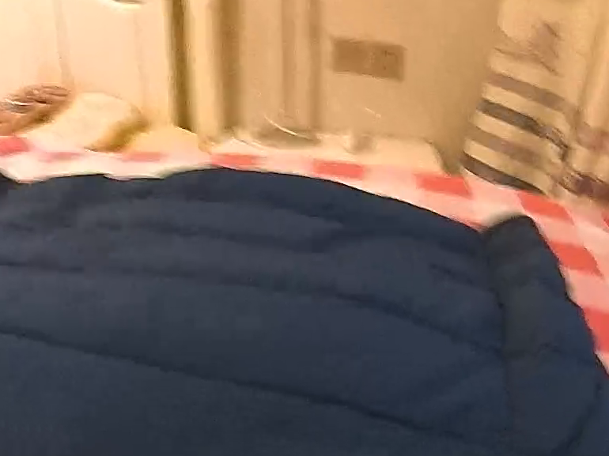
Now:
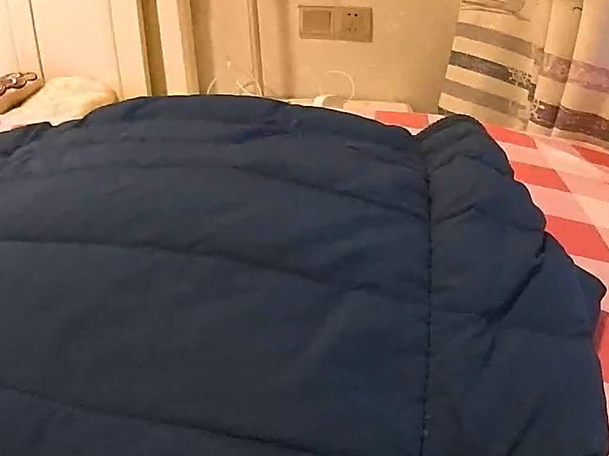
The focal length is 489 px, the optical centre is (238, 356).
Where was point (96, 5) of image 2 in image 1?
[126, 21]
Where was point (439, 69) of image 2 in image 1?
[467, 114]
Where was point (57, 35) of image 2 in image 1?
[85, 50]
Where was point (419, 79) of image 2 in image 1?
[446, 121]
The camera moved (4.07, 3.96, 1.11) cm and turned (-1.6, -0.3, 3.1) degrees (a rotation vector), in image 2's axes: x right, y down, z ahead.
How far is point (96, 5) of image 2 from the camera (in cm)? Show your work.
In image 1: (126, 21)
Lens distortion: too large to triangulate
Depth ≈ 96.6 cm
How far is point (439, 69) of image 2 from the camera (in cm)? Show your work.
In image 1: (467, 114)
Lens distortion: too large to triangulate
Depth ≈ 95.9 cm
